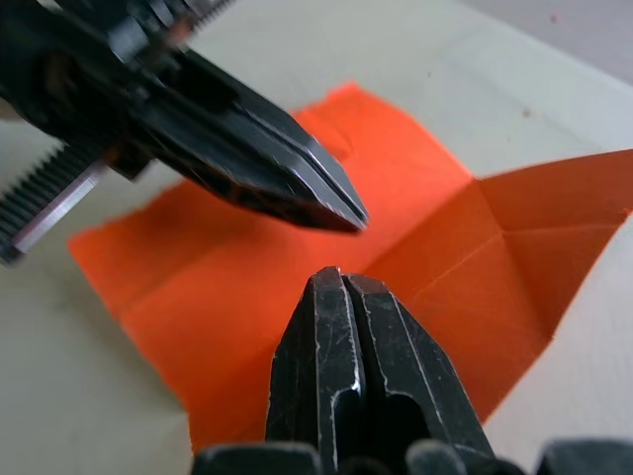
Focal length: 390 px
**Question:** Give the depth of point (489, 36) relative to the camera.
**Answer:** about 251 mm

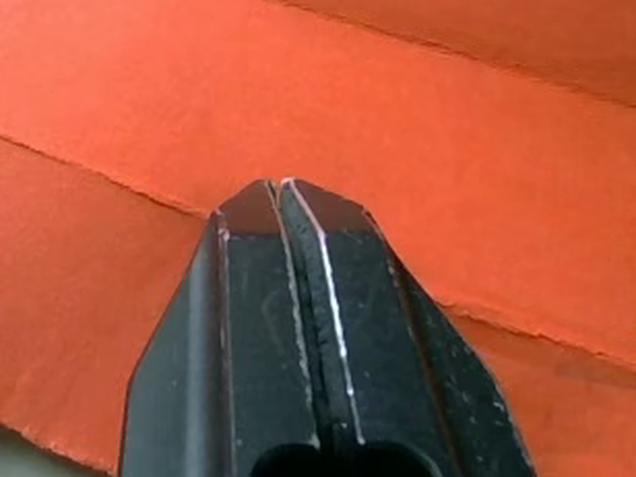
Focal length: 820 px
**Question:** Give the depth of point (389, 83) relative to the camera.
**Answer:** about 114 mm

